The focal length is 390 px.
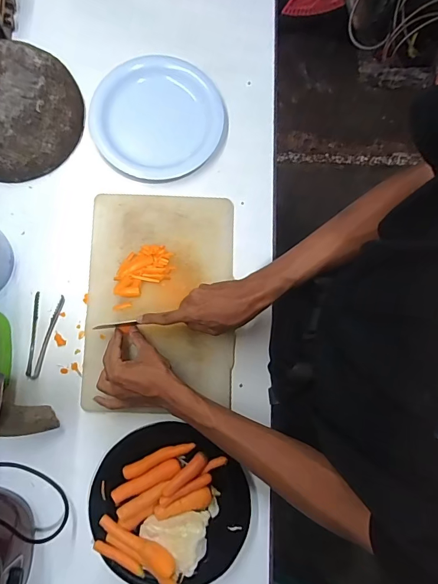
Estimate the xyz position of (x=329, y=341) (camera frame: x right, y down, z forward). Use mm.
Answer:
(115, 52, 415)

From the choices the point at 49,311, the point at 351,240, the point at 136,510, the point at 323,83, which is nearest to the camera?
the point at 351,240

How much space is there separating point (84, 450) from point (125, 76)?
2.027 ft

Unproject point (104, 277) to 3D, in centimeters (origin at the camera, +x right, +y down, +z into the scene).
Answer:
(-18.5, -2.3, 61.2)

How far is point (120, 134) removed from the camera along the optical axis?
64.4cm

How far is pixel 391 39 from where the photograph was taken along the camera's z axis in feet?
5.349

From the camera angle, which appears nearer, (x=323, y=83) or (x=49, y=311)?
(x=49, y=311)

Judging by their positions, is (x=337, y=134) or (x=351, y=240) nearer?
(x=351, y=240)

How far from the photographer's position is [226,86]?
70.3cm

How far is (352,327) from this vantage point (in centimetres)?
38.2

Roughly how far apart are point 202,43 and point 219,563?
85.2 centimetres

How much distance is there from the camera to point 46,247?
622 millimetres

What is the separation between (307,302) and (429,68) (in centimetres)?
175.6

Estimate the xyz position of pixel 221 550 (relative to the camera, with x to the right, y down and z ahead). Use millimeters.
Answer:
(2, 372, 552)

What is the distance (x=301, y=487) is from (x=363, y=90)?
1769 mm

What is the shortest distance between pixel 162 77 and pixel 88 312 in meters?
0.421

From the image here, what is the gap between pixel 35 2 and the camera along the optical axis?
0.704 meters

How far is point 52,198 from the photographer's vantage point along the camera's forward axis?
64.1 cm

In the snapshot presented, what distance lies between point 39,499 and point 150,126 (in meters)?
0.620

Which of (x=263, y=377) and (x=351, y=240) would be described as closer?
(x=351, y=240)

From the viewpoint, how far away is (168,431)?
572 millimetres

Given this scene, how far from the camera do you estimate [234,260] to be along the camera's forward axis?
0.654 metres

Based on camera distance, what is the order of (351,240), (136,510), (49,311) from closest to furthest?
1. (351,240)
2. (136,510)
3. (49,311)
